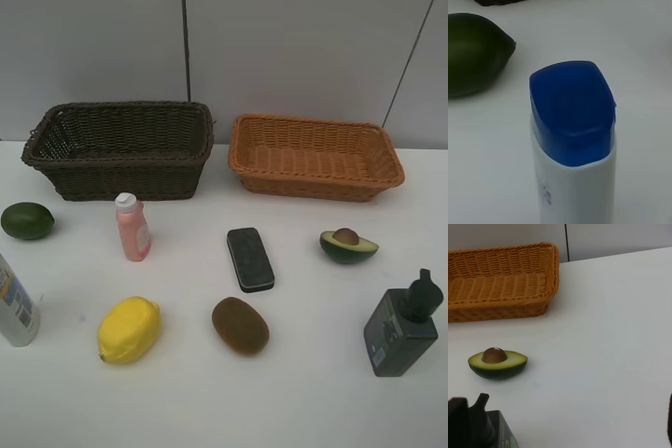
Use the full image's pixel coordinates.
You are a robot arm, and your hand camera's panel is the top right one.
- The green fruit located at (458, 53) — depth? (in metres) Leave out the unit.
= 0.452
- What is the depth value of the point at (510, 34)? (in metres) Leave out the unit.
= 0.526
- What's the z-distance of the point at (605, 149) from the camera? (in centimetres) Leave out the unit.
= 25.5
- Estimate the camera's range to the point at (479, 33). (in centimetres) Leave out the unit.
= 45.8
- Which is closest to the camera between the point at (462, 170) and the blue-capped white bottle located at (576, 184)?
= blue-capped white bottle located at (576, 184)
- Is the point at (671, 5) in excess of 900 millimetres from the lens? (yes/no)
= no
